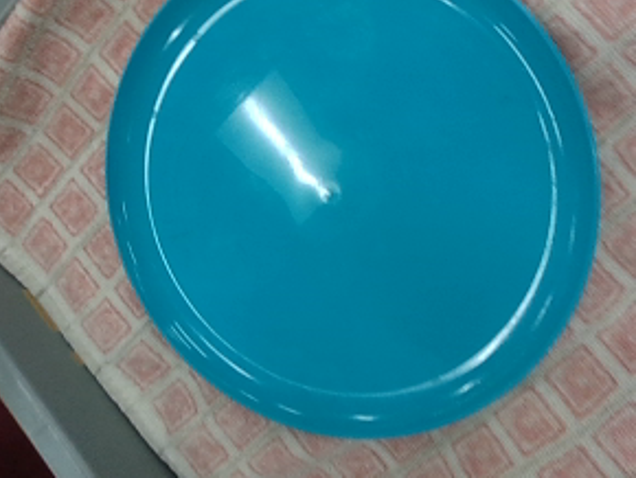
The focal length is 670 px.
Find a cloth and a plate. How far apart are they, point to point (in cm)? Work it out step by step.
Cloth: pixel (20, 152), depth ≈ 28.6 cm
Plate: pixel (354, 176), depth ≈ 23.9 cm
Difference across the image ≈ 13.8 cm
Depth difference = 28.6 − 23.9 = 4.7 cm
Total distance = √(difference across the image² + depth difference²) = √(13.8² + 4.7²) = 14.6 cm
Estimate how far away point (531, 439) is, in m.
0.228
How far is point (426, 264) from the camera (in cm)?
23.5
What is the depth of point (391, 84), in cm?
23.2
